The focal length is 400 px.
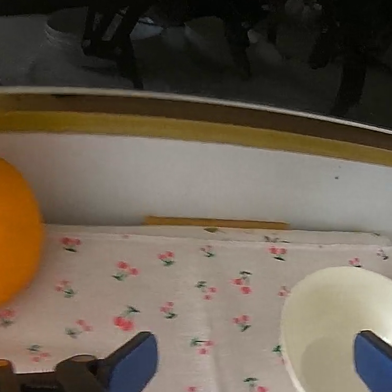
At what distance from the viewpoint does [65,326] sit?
211 millimetres

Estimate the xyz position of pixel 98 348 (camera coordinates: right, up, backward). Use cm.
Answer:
(-5.7, -8.3, -20.5)

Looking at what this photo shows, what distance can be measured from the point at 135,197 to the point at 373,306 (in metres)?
0.178

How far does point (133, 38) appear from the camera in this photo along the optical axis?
0.168 metres

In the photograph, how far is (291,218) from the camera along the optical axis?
312mm

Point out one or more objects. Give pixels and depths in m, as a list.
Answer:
- cream bowl (326, 309): 0.225 m

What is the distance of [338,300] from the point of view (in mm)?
225

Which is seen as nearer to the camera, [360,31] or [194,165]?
[360,31]

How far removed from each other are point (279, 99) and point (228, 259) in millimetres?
123

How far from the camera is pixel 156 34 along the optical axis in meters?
0.168

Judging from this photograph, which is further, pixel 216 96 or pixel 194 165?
pixel 194 165

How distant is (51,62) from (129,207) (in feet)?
0.449

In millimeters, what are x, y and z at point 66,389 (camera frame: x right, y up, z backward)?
(-31, -43, -79)

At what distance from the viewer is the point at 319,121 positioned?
0.918 feet

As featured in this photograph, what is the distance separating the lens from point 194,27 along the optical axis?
0.169 meters

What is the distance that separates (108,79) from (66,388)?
0.460 ft

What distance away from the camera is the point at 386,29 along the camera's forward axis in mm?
175

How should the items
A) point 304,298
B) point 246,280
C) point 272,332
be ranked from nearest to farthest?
point 304,298 → point 272,332 → point 246,280
